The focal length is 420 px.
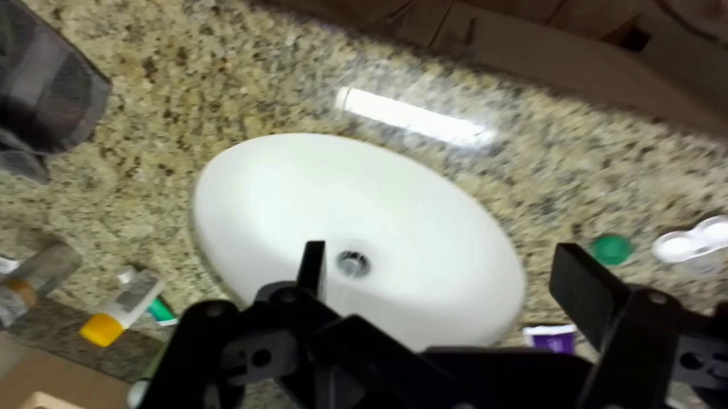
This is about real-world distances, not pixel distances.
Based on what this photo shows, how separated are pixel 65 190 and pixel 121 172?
10.3 cm

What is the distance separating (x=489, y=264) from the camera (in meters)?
0.47

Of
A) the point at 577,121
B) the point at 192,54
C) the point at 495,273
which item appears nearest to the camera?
the point at 577,121

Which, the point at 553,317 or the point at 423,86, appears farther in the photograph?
the point at 553,317

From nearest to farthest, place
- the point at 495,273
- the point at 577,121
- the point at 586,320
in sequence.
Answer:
the point at 586,320 < the point at 577,121 < the point at 495,273

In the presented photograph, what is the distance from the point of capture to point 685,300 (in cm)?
43.2

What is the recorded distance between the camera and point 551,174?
15.39 inches

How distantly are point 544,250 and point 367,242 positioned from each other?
0.20 m

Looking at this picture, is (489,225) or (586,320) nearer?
(586,320)

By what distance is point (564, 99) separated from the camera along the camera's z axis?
35.5 cm

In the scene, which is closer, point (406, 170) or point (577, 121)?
point (577, 121)

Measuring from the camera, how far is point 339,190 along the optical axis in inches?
18.19

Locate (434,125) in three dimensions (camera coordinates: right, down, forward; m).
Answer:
(0.066, -0.077, 0.391)

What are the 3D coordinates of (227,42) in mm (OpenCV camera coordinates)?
(-128, -155, 392)

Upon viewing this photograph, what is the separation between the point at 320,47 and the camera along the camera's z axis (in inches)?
14.80

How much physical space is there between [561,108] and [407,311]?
0.31 meters

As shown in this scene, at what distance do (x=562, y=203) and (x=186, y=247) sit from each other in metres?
0.45

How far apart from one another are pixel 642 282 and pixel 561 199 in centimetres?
13.2

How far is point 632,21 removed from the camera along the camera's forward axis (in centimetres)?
107.5

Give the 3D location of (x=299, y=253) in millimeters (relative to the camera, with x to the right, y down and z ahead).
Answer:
(-83, 60, 536)

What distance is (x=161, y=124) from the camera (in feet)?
1.49

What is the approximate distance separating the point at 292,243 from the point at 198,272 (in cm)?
14.4

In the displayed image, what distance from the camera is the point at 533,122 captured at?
14.55 inches
